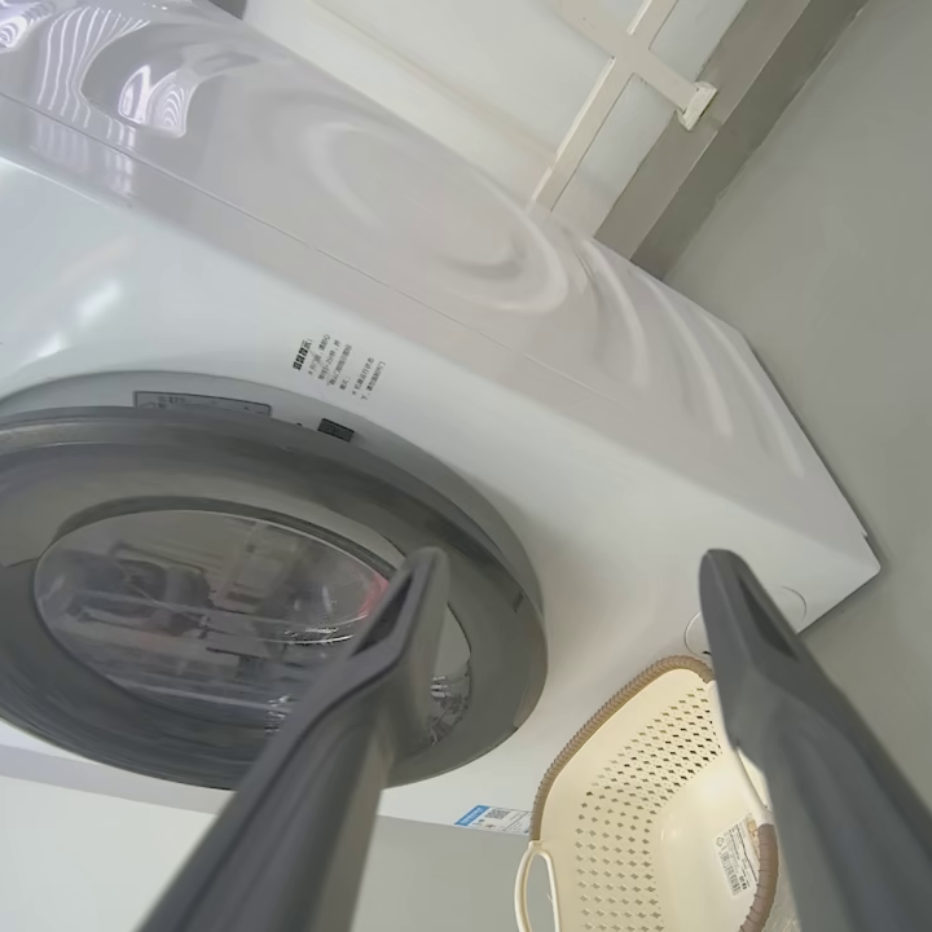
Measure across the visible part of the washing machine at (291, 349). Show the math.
Actual span ≈ 70.1 cm
Edges: (223, 788), (333, 79)
Span in the image = √((333 − 223)² + (788 − 79)²) = 717 px
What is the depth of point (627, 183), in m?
1.301
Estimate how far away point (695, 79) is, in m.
1.172
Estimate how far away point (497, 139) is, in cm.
117.3
